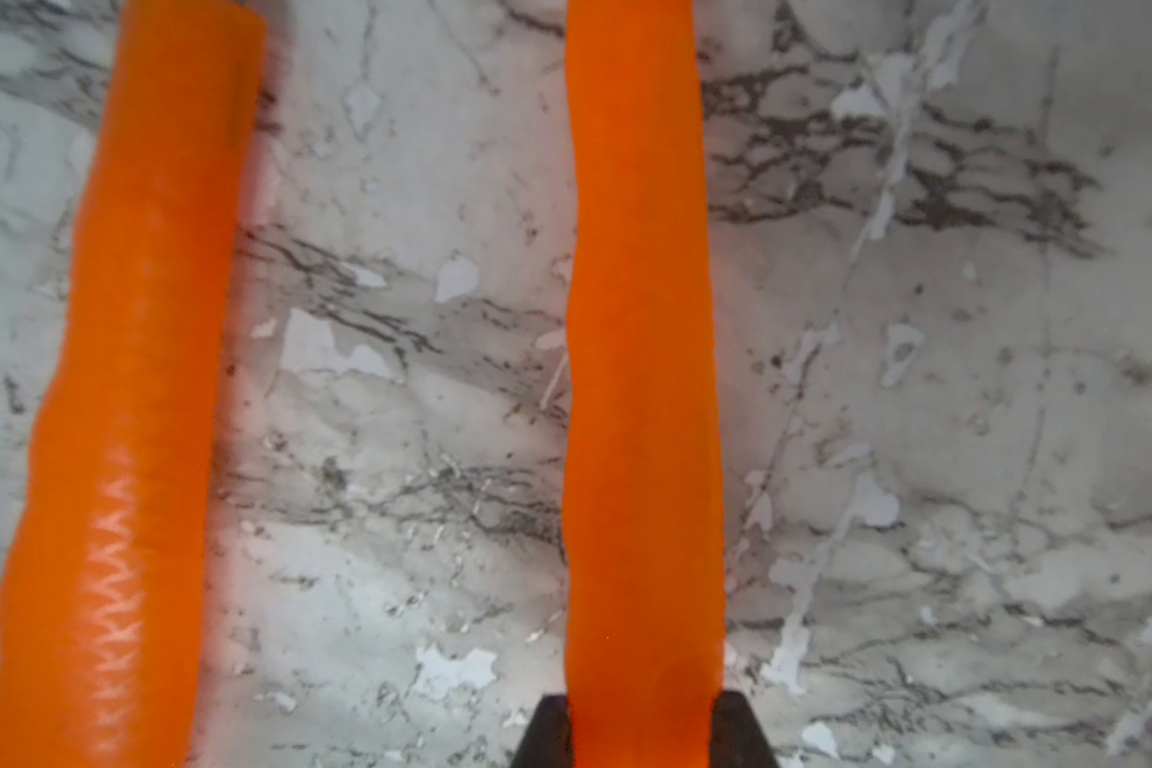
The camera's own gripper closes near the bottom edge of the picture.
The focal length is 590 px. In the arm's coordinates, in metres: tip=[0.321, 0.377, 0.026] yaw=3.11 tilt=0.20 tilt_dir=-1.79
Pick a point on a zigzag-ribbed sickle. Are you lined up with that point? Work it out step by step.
Zigzag-ribbed sickle: pixel (114, 463)
Going straight down, the gripper lands at: (628, 731)
Error right in the picture ~ -0.072 m
Error up in the picture ~ 0.043 m
Picture right, in the arm's axes = (cos(yaw), sin(yaw)) = (cos(3.11), sin(3.11)) = (-1.000, 0.032)
Picture up, in the arm's axes = (-sin(yaw), cos(yaw)) = (-0.032, -1.000)
Move = error right * picture right + error up * picture up = -0.072 * (-1.000, 0.032) + 0.043 * (-0.032, -1.000) = (0.071, -0.045) m
Target = tip + move = (0.321, 0.377) + (0.071, -0.045) = (0.392, 0.332) m
Length of the move = sqrt(0.071**2 + (-0.045)**2) = 0.084 m
Lined up (within 0.02 m)? 0.084 >= 0.02, so no
